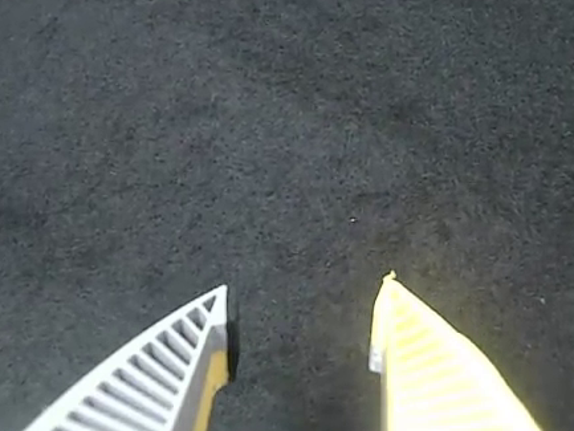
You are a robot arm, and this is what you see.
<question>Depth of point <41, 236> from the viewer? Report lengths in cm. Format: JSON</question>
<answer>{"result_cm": 17.7}</answer>
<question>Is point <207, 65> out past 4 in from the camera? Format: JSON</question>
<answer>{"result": true}</answer>
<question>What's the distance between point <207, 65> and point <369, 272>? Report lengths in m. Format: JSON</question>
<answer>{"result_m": 0.092}</answer>
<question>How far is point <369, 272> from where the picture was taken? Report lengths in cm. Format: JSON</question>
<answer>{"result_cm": 17.8}</answer>
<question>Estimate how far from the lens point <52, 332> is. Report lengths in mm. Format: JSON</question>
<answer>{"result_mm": 164}</answer>
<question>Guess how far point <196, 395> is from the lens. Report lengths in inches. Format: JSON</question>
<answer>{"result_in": 4.1}</answer>
